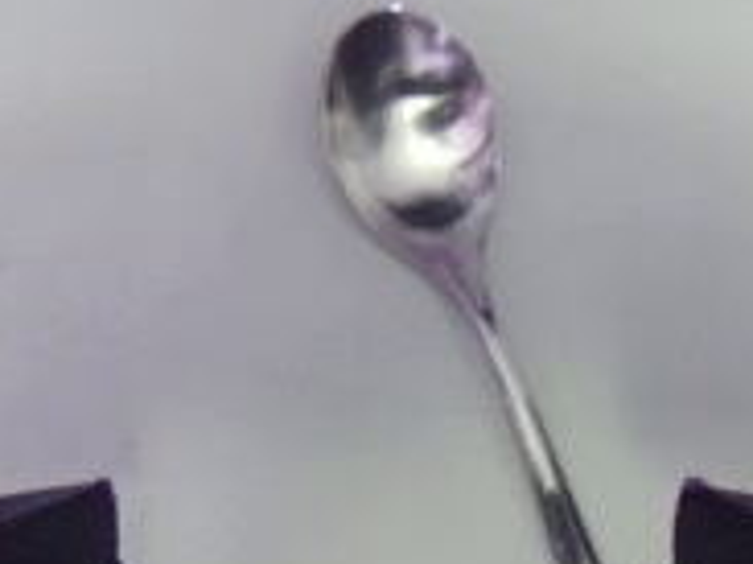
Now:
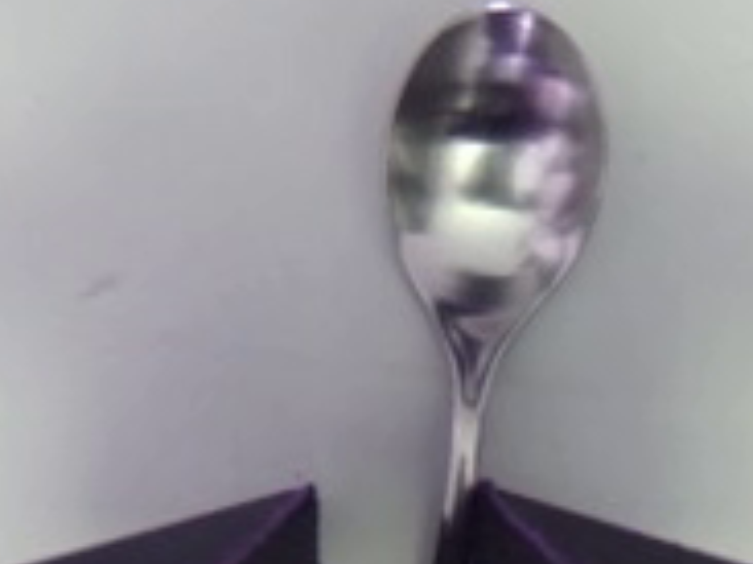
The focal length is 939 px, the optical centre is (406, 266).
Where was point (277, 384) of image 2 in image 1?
[128, 375]
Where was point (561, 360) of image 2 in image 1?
[370, 381]
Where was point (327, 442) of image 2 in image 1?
[163, 428]
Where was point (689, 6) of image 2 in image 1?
[523, 93]
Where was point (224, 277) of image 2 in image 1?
[94, 282]
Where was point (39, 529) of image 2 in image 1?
out of view
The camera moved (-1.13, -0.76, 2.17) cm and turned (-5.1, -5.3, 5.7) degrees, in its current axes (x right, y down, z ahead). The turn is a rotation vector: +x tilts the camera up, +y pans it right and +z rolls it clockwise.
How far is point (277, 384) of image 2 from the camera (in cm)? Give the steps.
Same point in image 1: (128, 375)
Lens distortion: too large to triangulate
Depth by eye ≈ 11.9 cm
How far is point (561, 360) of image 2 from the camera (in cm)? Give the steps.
Same point in image 1: (370, 381)
Lens distortion: small
With the camera's turn undone = (370, 381) rotated by (5.1, 5.3, -5.7) degrees = (464, 296)
Disparity in x = 464 - 561 = -97 px
Pixels from centre = 464 - 406 = 58 px
Depth = (focal length * move right - pixels from centre * move ahead) / disparity = (939 * (-1.13) - 58 * 2.17) / (-97) = (-1061.07 - 125.86) / (-97) = -1186.93 / (-97) = 12.2 cm
